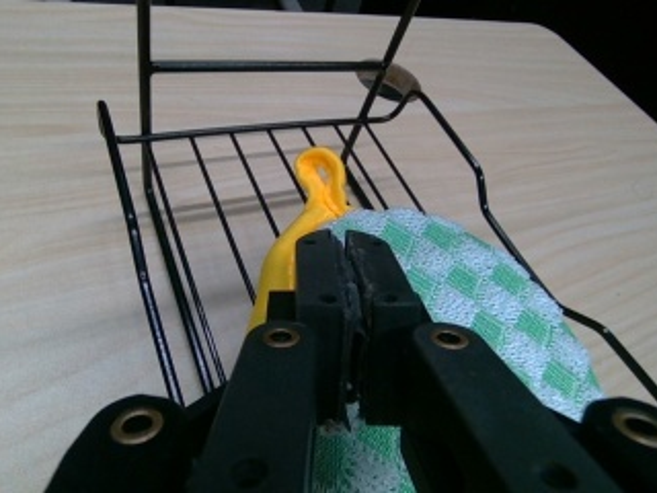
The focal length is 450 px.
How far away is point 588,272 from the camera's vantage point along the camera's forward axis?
0.26m

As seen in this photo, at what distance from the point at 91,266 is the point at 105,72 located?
125 millimetres

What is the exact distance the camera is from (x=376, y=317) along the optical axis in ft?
0.27

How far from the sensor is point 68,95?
0.724 feet

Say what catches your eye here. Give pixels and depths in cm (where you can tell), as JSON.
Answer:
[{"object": "yellow holder", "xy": [282, 259]}, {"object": "black wire rack", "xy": [142, 255]}, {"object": "green-and-white checked cloth", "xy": [481, 298], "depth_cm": 12.9}]

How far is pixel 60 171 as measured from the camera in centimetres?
19.3

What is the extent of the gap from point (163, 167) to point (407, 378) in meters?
0.17

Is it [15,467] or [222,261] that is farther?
[222,261]

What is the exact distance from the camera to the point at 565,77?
402 millimetres

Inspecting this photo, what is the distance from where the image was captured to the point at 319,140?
0.837ft

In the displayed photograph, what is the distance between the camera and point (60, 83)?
224 mm

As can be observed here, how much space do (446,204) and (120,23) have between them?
8.91 inches

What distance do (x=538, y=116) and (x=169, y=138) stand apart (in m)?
0.29

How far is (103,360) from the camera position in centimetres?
15.4

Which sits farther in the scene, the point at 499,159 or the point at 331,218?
the point at 499,159

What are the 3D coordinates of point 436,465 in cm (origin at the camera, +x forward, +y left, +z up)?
(6.9, -1.6, -3.3)

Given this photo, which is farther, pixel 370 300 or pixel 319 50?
pixel 319 50

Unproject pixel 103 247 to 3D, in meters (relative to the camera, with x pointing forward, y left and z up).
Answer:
(0.179, 0.093, 0.000)
